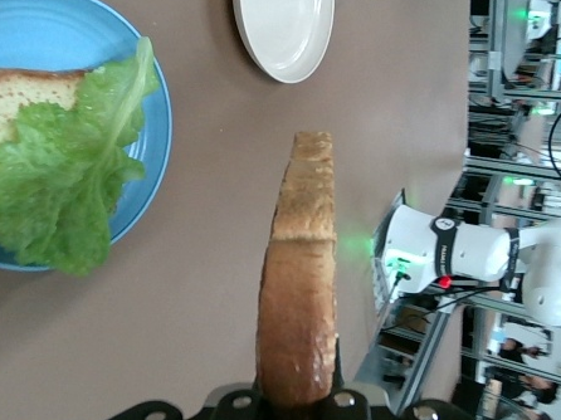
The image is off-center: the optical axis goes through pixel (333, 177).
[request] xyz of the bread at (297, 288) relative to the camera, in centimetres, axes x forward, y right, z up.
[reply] (11.8, -0.9, -2.7)
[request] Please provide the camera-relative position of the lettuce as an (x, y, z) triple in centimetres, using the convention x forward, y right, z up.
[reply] (31.6, -18.6, -0.4)
